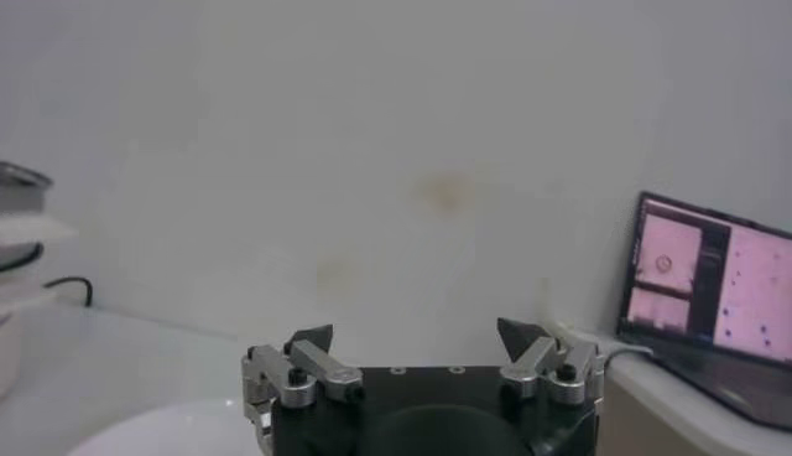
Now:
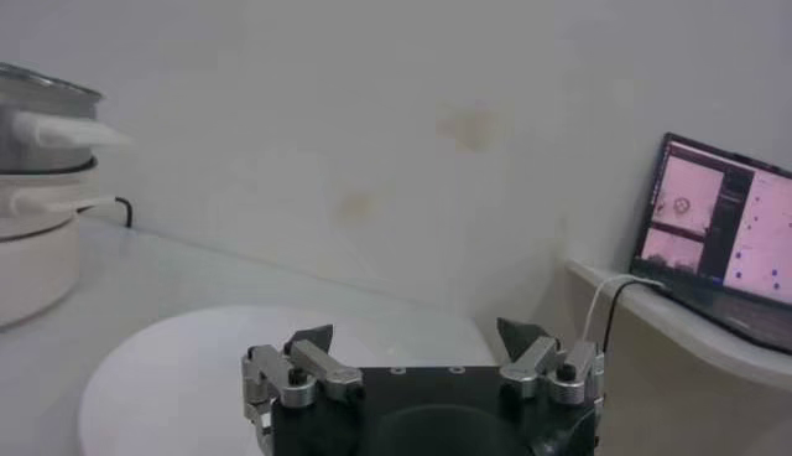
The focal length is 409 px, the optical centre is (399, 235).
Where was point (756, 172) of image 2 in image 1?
[733, 228]
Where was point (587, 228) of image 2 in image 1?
[570, 290]
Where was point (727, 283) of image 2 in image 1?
[717, 341]
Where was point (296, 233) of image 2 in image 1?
[269, 305]
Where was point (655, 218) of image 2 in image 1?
[638, 278]
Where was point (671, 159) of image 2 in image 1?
[649, 217]
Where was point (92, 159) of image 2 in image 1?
[37, 248]
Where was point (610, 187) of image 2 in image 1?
[590, 247]
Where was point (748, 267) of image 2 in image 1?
[736, 324]
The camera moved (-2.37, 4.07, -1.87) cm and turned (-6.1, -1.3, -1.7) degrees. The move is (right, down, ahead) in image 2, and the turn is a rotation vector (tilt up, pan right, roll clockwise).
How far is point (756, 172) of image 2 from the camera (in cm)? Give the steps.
Same point in image 1: (733, 228)
Lens distortion: small
Without the rotation = (733, 228) rotated by (6.1, 1.3, 1.7) degrees = (752, 194)
Parallax in y = 194 - 172 = 22 px
Pixels from centre = 194 - 235 = -41 px
Depth = (focal length * move down - pixels from centre * move ahead) / parallax = (409 * 4.07 - (-41) * (-1.87)) / 22 = (1664.63 - 76.67) / 22 = 1587.96 / 22 = 72.2 cm
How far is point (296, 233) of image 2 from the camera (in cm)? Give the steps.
Same point in image 1: (269, 305)
Lens distortion: small
Without the rotation = (269, 305) rotated by (6.1, 1.3, 1.7) degrees = (279, 257)
Parallax in y = 257 - 233 = 24 px
Pixels from centre = 257 - 235 = 22 px
Depth = (focal length * move down - pixels from centre * move ahead) / parallax = (409 * 4.07 - 22 * (-1.87)) / 24 = (1664.63 - (-41.14)) / 24 = 1705.77 / 24 = 71.1 cm
